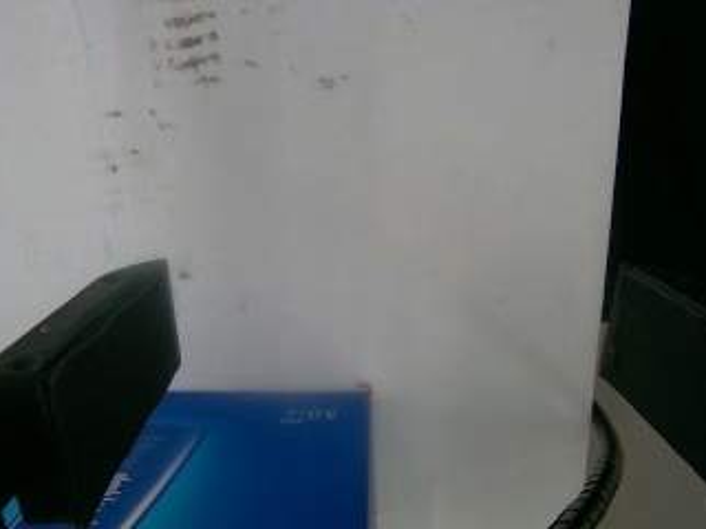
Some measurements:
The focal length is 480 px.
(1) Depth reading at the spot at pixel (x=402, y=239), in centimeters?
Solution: 28.7
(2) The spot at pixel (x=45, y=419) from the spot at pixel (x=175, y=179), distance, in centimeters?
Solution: 24.3
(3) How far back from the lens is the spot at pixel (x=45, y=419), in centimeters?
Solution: 6.0
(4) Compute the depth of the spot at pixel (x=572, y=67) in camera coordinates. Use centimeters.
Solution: 26.3
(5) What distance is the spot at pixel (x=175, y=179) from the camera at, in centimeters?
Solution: 28.3
